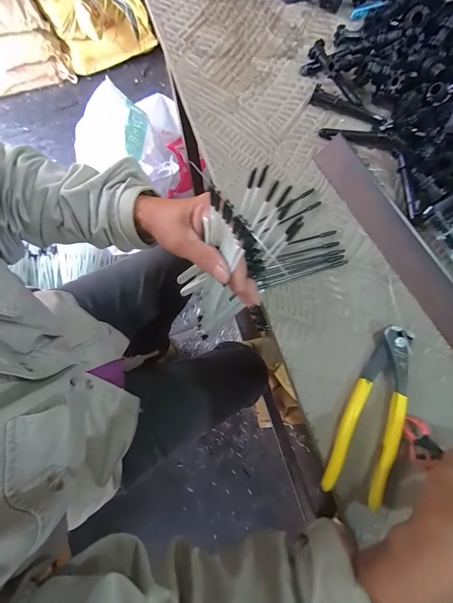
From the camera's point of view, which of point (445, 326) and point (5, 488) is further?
point (445, 326)

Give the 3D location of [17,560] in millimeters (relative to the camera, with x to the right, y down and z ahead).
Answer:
(-121, 149, 163)

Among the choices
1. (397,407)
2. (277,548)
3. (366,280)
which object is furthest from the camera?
(366,280)

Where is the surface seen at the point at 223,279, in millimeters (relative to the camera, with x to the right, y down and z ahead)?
(-3, -18, 230)

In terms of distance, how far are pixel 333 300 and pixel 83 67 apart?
1.74 m

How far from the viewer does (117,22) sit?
128.8 centimetres

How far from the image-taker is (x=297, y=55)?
366mm

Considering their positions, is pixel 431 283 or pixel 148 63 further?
pixel 148 63

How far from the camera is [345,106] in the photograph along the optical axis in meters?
0.34

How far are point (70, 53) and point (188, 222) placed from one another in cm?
167.1

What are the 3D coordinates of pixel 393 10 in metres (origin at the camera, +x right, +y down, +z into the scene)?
(0.207, -0.361, 0.351)

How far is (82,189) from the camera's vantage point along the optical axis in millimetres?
263

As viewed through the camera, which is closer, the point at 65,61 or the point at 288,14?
the point at 288,14

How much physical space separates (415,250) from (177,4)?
445mm

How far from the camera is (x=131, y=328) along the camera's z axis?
1.726 feet

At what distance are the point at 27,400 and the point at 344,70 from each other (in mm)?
475

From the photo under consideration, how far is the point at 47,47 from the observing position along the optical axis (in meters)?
1.23

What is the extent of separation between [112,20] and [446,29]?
1.55 metres

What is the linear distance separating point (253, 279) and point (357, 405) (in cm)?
15.8

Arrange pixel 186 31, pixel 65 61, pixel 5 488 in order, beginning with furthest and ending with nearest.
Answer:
pixel 65 61, pixel 186 31, pixel 5 488

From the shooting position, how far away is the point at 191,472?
39.68 inches

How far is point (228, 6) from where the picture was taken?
0.39 meters

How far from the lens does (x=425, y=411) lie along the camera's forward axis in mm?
278
